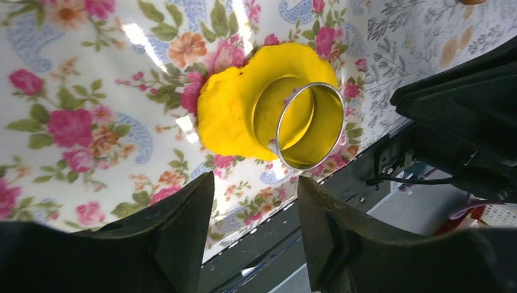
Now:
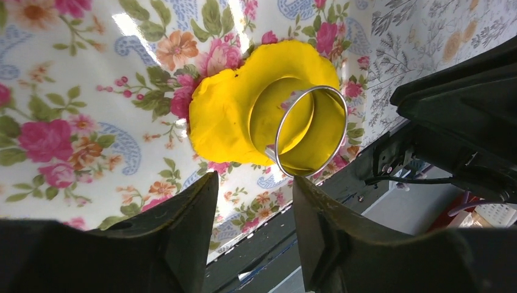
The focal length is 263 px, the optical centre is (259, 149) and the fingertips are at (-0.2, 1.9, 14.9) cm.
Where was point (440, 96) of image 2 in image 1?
[434, 95]
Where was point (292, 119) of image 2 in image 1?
[293, 116]
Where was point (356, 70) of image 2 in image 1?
[354, 72]
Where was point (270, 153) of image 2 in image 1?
[273, 146]
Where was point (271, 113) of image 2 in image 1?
[273, 108]
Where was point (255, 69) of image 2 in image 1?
[259, 68]
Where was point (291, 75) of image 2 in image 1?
[291, 74]
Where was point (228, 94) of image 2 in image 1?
[234, 90]
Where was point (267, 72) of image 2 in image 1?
[270, 71]
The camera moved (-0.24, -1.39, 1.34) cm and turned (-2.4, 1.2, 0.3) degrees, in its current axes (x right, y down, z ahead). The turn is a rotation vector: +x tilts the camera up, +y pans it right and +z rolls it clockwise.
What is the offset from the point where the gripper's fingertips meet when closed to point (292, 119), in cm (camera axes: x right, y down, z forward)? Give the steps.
Match in image 1: (293, 116)
Lens distortion: small
Corrected for the turn = (293, 116) rotated by (2.4, -1.2, -0.3) degrees = (287, 105)
Parallax in y = 105 - 119 = -14 px
Pixels from centre = 105 - 149 = -44 px
Depth = (focal length · move down - pixels from centre · move ahead) / parallax = (263 · (-1.39) - (-44) · 1.34) / (-14) = (-365.57 - (-58.96)) / (-14) = -306.61 / (-14) = 21.9 cm
Right of the camera = (x - centre x) · depth / focal length = (292 - 259) · 21.9 / 263 = 2.7 cm
Down from the camera = (y - centre y) · depth / focal length = (119 - 149) · 21.9 / 263 = -2.5 cm
Offset = (right, down, depth) - fingertips = (2.7, -2.5, 21.9) - (-0.2, 1.9, 14.9) = (2.9, -4.4, 7.0) cm
Between the fingers? no
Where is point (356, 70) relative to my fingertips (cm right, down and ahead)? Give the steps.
Match in image 1: (354, 72)
Lens distortion: small
Corrected for the turn = (354, 72) rotated by (2.4, -1.2, -0.3) degrees = (349, 60)
Parallax in y = 60 - 70 = -10 px
Pixels from centre = 60 - 149 = -89 px
Depth = (focal length · move down - pixels from centre · move ahead) / parallax = (263 · (-1.39) - (-89) · 1.34) / (-10) = (-365.57 - (-119.26)) / (-10) = -246.31 / (-10) = 24.6 cm
Right of the camera = (x - centre x) · depth / focal length = (356 - 259) · 24.6 / 263 = 9.1 cm
Down from the camera = (y - centre y) · depth / focal length = (70 - 149) · 24.6 / 263 = -7.4 cm
Offset = (right, down, depth) - fingertips = (9.1, -7.4, 24.6) - (-0.2, 1.9, 14.9) = (9.3, -9.3, 9.7) cm
Between the fingers? no
